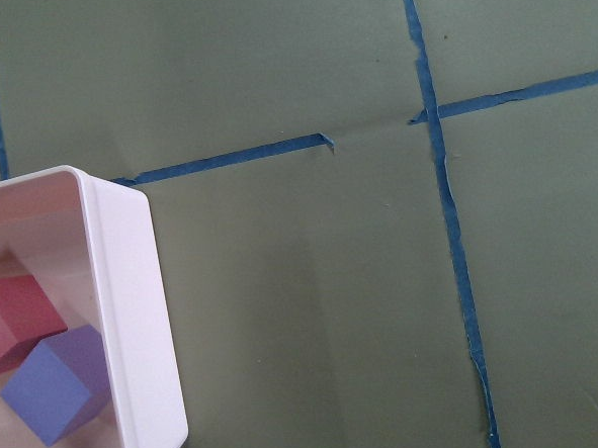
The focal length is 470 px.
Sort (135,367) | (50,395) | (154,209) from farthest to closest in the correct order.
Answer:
(154,209), (50,395), (135,367)

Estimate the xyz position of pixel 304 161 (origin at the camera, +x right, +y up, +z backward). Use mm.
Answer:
(4, 53, -391)

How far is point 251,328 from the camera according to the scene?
400 mm

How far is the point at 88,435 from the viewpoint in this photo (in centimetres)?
43.0

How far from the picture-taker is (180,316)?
41.2 cm

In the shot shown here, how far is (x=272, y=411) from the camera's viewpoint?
1.300ft

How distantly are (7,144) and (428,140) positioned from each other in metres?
0.391

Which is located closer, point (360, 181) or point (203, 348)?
point (360, 181)

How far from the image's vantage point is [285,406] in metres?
0.394

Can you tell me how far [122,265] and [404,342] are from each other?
22.6cm

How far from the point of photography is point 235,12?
40.3 centimetres

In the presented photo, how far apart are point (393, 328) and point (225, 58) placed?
0.269 m

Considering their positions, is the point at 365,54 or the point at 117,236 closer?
the point at 117,236

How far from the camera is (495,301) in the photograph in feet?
1.184

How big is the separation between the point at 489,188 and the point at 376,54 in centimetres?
14.0

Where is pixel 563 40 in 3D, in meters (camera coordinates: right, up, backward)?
(0.200, 0.139, -0.351)

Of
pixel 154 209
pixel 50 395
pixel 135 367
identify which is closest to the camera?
pixel 135 367

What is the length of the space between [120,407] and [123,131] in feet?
0.776

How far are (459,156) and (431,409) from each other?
0.201 meters

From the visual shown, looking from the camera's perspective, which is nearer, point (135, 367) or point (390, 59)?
point (135, 367)

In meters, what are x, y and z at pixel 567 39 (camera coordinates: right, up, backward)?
(0.203, 0.140, -0.351)

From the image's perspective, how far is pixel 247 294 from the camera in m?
0.400

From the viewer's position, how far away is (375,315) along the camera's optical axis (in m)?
0.379
